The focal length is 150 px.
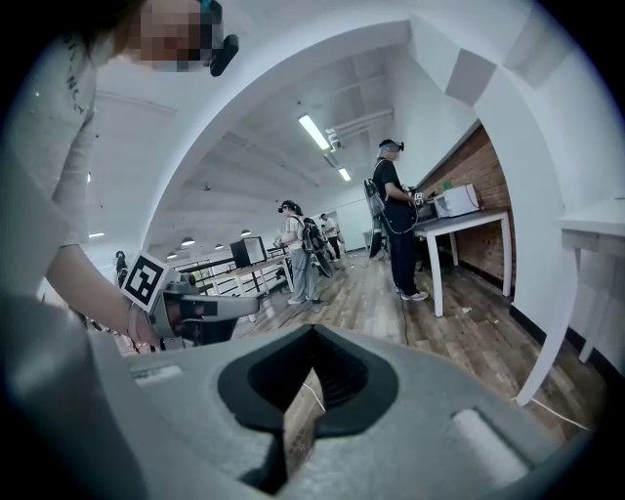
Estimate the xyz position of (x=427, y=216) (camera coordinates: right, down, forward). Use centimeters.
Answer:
(138.8, -41.2, 150.3)

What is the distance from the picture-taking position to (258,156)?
3.080m

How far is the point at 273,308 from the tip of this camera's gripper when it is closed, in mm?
2489

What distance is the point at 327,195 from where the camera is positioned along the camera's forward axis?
5634mm

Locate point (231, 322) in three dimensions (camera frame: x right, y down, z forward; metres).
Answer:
(-0.122, 0.109, 0.191)

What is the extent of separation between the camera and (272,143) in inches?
112.10

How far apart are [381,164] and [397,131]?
2031 millimetres

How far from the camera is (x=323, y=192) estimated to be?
5659 mm

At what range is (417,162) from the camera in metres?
2.011

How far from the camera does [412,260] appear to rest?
1.329 meters

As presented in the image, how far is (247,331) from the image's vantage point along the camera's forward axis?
5.447ft

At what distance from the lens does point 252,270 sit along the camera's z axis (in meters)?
2.137

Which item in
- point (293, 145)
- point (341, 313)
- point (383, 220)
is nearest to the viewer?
point (383, 220)

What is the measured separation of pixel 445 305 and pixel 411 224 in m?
0.857

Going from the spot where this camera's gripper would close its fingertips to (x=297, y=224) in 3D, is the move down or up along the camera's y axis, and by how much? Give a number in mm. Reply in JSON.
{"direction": "up", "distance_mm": 436}

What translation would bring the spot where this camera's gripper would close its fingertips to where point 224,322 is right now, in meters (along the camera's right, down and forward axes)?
(-0.124, 0.054, 0.077)

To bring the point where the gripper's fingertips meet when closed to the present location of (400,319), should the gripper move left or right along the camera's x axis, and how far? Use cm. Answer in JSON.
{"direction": "right", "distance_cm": 80.9}

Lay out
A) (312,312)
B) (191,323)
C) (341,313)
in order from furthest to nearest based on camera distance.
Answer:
1. (312,312)
2. (341,313)
3. (191,323)

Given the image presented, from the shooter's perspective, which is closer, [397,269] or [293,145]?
[397,269]

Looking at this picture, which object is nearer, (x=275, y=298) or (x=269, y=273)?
(x=275, y=298)

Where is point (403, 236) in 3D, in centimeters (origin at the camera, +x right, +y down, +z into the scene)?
(88.9, -13.1, 130.6)

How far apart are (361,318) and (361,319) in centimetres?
1.9

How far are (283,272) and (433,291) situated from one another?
2.885 metres

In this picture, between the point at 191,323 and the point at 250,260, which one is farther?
the point at 250,260

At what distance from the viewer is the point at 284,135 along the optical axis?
270.4cm

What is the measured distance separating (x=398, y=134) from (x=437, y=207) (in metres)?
2.007

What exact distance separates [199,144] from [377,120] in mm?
2999
